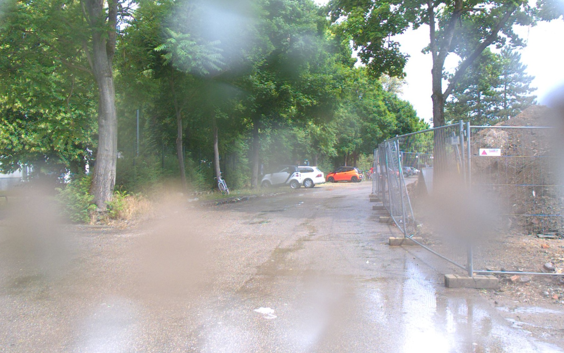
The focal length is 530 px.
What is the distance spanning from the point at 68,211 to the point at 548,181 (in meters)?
12.3

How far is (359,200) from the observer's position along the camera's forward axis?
21287 millimetres

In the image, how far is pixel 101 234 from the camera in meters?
12.0

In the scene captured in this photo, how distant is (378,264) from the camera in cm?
832

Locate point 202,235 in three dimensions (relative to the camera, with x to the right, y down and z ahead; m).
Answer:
(-1.75, 1.24, 11.83)

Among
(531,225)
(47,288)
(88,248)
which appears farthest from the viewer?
(531,225)

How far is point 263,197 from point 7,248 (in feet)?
49.4

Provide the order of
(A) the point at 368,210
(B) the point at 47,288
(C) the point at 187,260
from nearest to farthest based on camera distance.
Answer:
1. (B) the point at 47,288
2. (C) the point at 187,260
3. (A) the point at 368,210

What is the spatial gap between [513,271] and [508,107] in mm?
68390

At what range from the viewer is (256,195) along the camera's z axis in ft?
81.2

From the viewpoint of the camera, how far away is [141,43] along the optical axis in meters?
17.0

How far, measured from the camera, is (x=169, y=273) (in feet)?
25.5

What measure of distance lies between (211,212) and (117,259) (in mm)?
8365

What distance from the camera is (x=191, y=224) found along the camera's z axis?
13758mm

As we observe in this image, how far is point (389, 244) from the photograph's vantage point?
409 inches

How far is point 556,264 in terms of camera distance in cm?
757

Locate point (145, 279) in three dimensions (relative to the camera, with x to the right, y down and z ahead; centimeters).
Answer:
(-185, 132, 725)

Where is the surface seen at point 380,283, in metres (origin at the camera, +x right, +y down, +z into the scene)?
(1.25, 1.30, 6.88)

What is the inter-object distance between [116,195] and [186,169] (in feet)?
26.5

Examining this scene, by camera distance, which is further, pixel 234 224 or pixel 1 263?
pixel 234 224

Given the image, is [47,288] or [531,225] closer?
[47,288]

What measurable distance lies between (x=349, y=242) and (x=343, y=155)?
59500 millimetres

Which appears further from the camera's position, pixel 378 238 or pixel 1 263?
pixel 378 238
